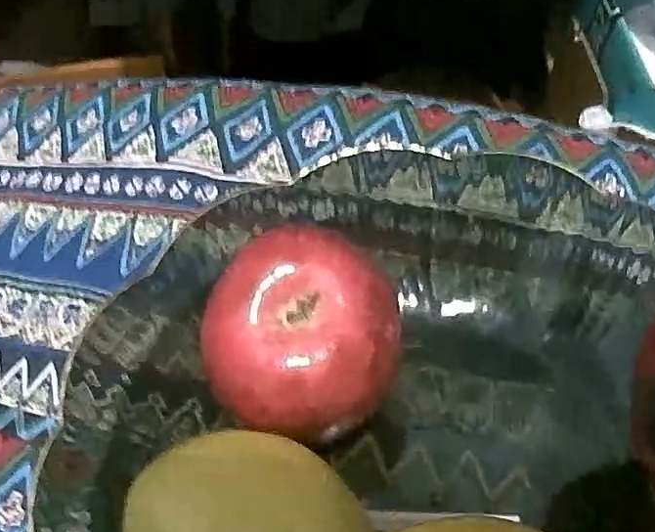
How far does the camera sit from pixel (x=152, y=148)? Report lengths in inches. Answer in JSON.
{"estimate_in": 12.3}
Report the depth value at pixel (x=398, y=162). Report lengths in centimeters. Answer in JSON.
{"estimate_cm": 23.4}
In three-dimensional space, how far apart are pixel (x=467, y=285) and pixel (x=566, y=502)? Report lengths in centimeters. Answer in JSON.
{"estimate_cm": 9.5}
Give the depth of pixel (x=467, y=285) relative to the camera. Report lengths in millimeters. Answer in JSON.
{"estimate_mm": 239}
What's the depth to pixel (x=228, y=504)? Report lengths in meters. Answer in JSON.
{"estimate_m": 0.141}
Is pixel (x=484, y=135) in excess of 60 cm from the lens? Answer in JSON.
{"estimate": false}
